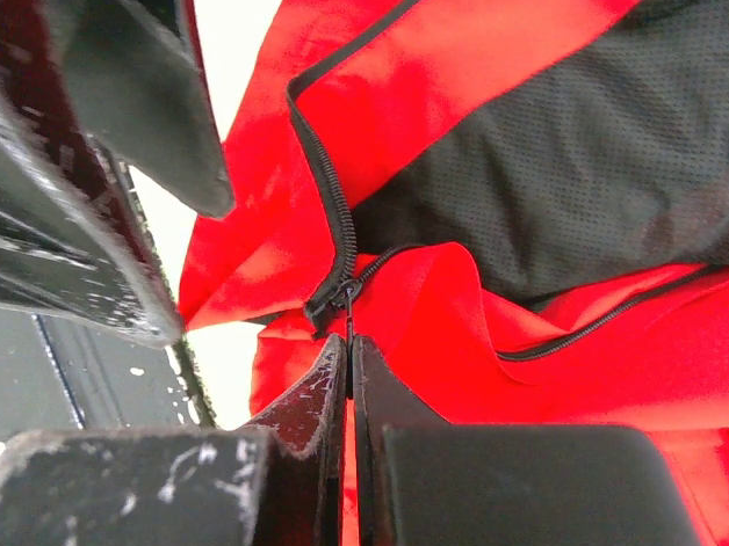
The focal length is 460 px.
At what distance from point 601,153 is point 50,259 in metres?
0.19

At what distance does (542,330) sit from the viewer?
0.20 metres

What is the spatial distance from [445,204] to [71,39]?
0.476ft

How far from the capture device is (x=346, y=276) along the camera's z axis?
16.7 centimetres

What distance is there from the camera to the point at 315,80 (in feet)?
0.72

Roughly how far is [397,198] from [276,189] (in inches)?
2.48

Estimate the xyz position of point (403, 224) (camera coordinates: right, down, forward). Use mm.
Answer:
(18, -23, 212)

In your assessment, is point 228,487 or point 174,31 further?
point 174,31

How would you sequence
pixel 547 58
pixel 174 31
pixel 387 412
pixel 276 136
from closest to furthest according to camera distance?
pixel 387 412, pixel 174 31, pixel 547 58, pixel 276 136

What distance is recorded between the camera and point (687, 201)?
0.17 meters

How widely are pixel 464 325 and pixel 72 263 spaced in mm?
139

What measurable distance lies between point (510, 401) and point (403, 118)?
13.5 centimetres

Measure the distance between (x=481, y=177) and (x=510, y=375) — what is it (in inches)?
3.38

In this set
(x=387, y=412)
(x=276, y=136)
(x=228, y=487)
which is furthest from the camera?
(x=276, y=136)

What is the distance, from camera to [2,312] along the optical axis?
0.24m

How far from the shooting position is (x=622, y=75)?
0.18 m

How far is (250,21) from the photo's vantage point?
0.23 metres

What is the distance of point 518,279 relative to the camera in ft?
0.66

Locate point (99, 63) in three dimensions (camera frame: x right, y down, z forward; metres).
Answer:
(-0.077, -0.061, 0.131)

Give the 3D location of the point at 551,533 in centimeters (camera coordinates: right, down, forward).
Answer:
(1.2, 1.7, 2.9)

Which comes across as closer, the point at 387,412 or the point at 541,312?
the point at 387,412

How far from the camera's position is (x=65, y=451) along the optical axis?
3.2 centimetres
